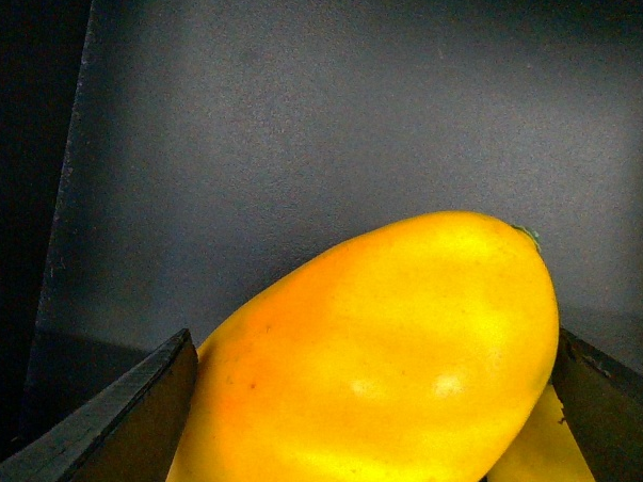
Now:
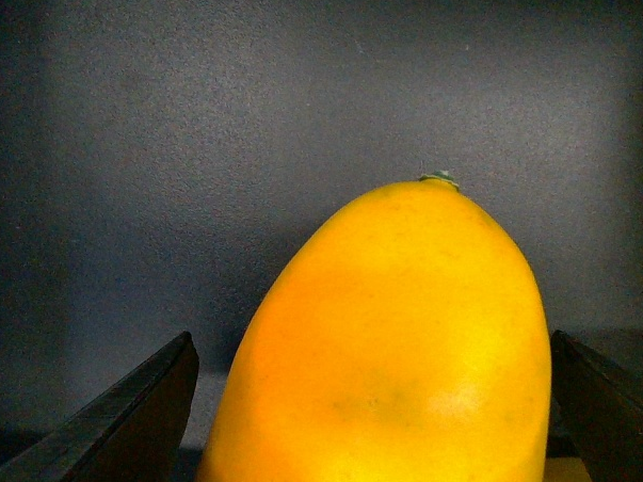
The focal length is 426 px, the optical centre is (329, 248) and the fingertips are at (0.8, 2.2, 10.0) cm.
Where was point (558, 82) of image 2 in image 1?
[601, 102]
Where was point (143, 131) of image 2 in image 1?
[252, 99]
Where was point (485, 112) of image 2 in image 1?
[537, 119]
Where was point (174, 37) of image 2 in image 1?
[289, 26]
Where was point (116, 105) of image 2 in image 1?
[233, 75]
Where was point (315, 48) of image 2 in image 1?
[403, 49]
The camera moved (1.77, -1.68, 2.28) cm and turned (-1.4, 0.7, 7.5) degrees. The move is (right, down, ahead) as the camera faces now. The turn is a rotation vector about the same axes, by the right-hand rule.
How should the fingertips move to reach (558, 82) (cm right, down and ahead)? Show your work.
Same point in image 1: (601, 102)
Lens distortion: small
With the camera's turn undone = (601, 102) rotated by (1.4, -0.7, -7.5) degrees = (574, 57)
Disparity in y = 57 - 82 = -25 px
Pixels from centre = 57 - 248 = -191 px
Depth = (focal length × move down - pixels from centre × move ahead) / disparity = (426 × (-1.68) - (-191) × 2.28) / (-25) = (-715.68 - (-435.48)) / (-25) = -280.2 / (-25) = 11.2 cm
Right of the camera = (x - centre x) × depth / focal length = (558 - 329) × 11.2 / 426 = 6.0 cm
Down from the camera = (y - centre y) × depth / focal length = (82 - 248) × 11.2 / 426 = -4.4 cm
Offset = (right, down, depth) - fingertips = (6.0, -4.4, 11.2) - (0.8, 2.2, 10.0) = (5.2, -6.6, 1.2) cm
Between the fingers? no
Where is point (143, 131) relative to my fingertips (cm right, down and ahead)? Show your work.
Same point in image 1: (252, 99)
Lens distortion: small
With the camera's turn undone = (252, 99) rotated by (1.4, -0.7, -7.5) degrees = (226, 99)
Disparity in x = 226 - 143 = 83 px
Pixels from centre = 226 - 329 = -103 px
Depth = (focal length × move right - pixels from centre × move ahead) / disparity = (426 × 1.77 - (-103) × 2.28) / 83 = (754.02 - (-234.84)) / 83 = 988.86 / 83 = 11.9 cm
Right of the camera = (x - centre x) × depth / focal length = (143 - 329) × 11.9 / 426 = -5.2 cm
Down from the camera = (y - centre y) × depth / focal length = (131 - 248) × 11.9 / 426 = -3.3 cm
Offset = (right, down, depth) - fingertips = (-5.2, -3.3, 11.9) - (0.8, 2.2, 10.0) = (-6.0, -5.5, 1.9) cm
Between the fingers? no
